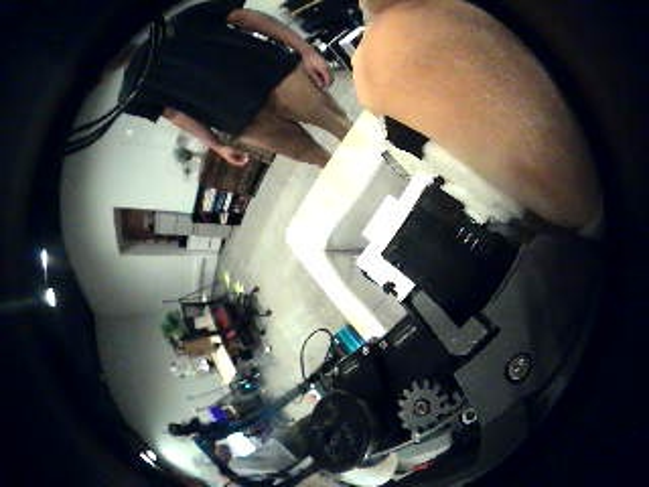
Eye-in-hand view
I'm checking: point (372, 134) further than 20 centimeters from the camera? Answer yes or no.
yes
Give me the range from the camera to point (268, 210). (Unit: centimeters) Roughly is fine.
Depth: 190 centimeters.
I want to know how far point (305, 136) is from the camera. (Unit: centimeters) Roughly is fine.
About 64 centimeters from the camera.
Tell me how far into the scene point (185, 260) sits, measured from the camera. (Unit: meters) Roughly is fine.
The camera is 2.34 meters from point (185, 260).
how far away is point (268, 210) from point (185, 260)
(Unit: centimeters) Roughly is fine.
Approximately 223 centimeters.
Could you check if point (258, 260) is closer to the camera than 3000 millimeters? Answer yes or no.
yes
